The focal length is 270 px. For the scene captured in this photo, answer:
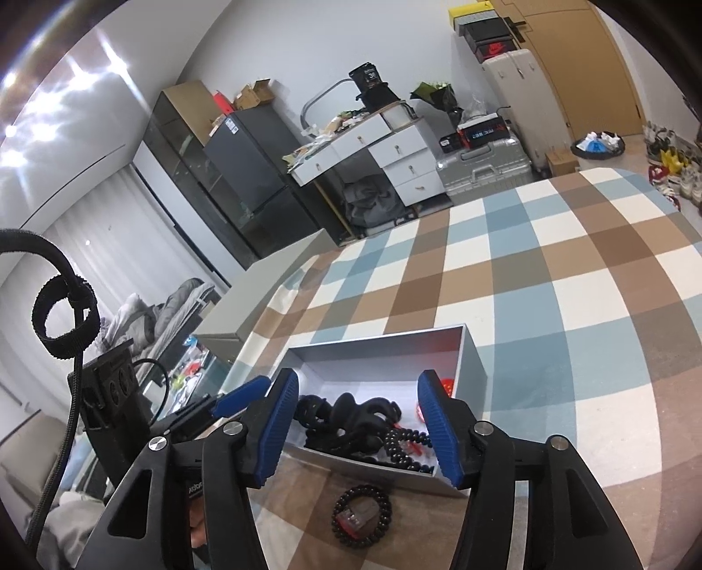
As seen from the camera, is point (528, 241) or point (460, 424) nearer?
point (460, 424)

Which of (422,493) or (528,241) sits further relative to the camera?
(528,241)

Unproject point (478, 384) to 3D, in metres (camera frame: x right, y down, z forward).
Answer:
(0.081, 0.054, 0.166)

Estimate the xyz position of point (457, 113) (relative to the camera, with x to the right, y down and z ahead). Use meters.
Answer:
(0.628, -1.218, 1.318)

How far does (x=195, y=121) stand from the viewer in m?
1.684

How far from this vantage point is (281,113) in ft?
6.129

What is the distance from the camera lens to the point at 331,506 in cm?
17.6

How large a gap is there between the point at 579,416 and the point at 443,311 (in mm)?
179

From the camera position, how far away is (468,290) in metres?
0.279

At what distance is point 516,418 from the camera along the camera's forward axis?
6.02 inches

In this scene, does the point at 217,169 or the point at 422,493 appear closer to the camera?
the point at 422,493

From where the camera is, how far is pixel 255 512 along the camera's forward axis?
0.199 metres

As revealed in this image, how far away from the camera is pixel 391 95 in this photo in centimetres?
125.6

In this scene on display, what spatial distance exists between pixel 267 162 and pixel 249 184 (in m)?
0.293

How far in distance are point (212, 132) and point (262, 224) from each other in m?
0.981

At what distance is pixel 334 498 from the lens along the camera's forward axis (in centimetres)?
18.0

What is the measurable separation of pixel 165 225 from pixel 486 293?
3.655 metres

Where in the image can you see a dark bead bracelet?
(362,519)
